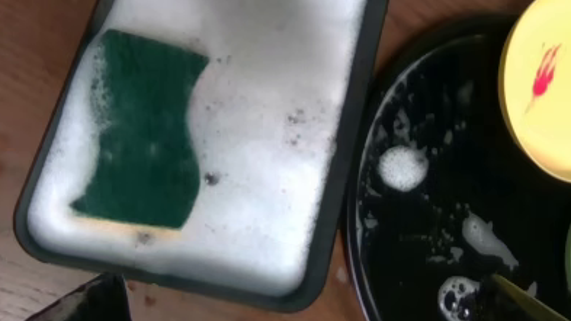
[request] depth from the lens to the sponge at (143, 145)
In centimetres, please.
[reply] roughly 29.1 centimetres
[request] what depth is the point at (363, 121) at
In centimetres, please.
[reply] roughly 36.8 centimetres
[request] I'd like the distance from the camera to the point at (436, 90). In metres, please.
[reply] roughly 0.394 metres
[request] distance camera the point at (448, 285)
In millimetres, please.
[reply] roughly 384 millimetres
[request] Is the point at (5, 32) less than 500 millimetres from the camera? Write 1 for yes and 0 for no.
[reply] 1
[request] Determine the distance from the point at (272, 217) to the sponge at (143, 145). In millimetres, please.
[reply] roughly 101 millimetres
